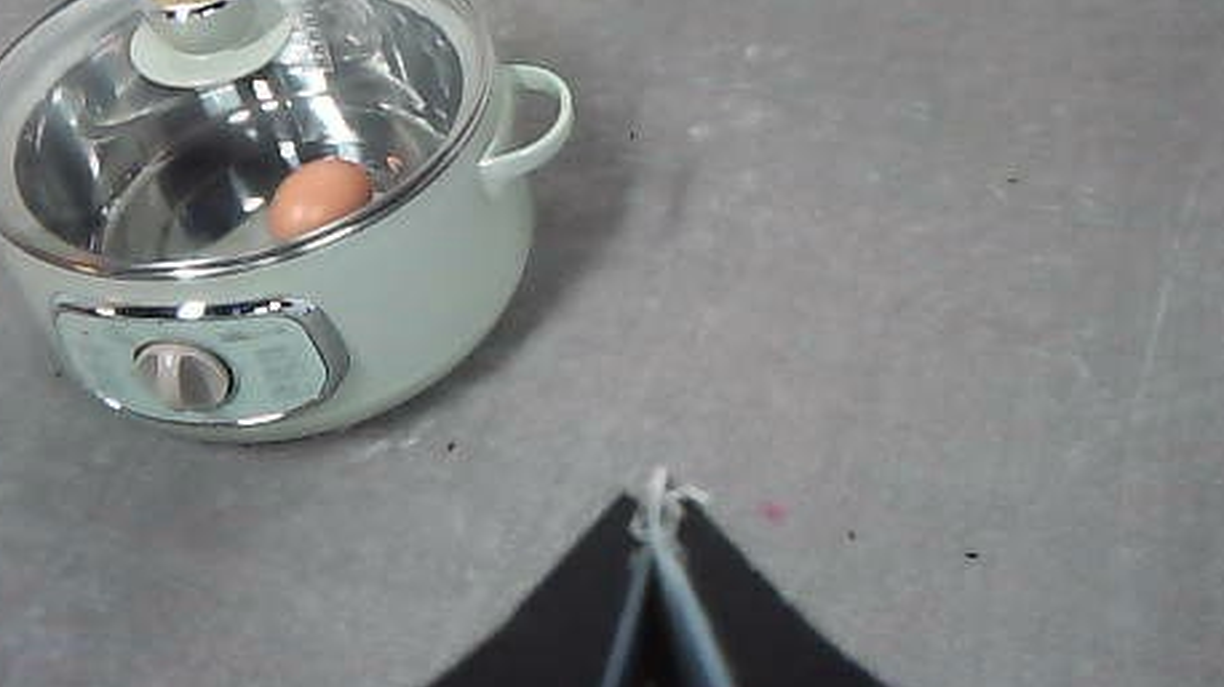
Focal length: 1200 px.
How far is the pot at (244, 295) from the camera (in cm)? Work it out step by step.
True span ~ 23.0 cm
Edge pixels: (43, 324), (491, 37)
Apparent span = sqrt((491 - 43)**2 + (324 - 37)**2) = 532 px
Distance = focal length * true span / apparent span = 1200 * 23.0 / 532 = 51.9 cm
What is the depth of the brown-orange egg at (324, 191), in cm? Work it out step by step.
True span ~ 5.0 cm
Edge pixels: (269, 216), (364, 174)
Apparent span = sqrt((364 - 269)**2 + (216 - 174)**2) = 104 px
Distance = focal length * true span / apparent span = 1200 * 5.0 / 104 = 57.7 cm
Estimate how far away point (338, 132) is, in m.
0.630
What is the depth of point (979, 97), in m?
0.718
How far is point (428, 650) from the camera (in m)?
0.508
